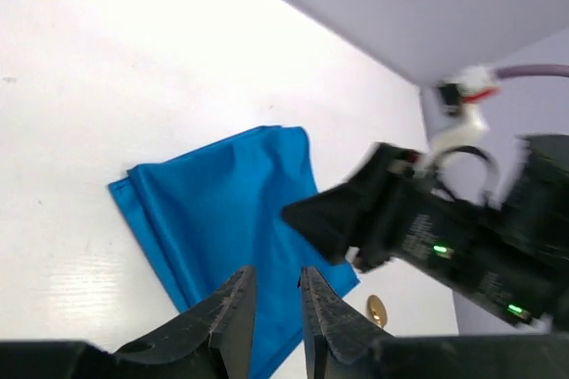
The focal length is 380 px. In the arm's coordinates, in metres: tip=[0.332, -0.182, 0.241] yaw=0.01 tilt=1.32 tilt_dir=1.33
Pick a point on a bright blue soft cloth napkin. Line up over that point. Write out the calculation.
Bright blue soft cloth napkin: at (202, 211)
Going straight down, the gripper lands at: (91, 319)
Gap right in the image ~ 0.088 m
Gap up in the image ~ 0.117 m
Image right, in the arm's axes = (cos(yaw), sin(yaw)) = (cos(0.01), sin(0.01)) = (1.000, 0.010)
Image up, in the arm's axes = (-sin(yaw), cos(yaw)) = (-0.010, 1.000)
Move = gap right * image right + gap up * image up = 0.088 * (1.000, 0.010) + 0.117 * (-0.010, 1.000) = (0.087, 0.118) m
New position = tip + move = (0.332, -0.182) + (0.087, 0.118) = (0.419, -0.064) m
Length of the move = sqrt(0.087**2 + 0.118**2) = 0.147 m
Lined up already (within 0.02 m)? 0.147 >= 0.02, so no
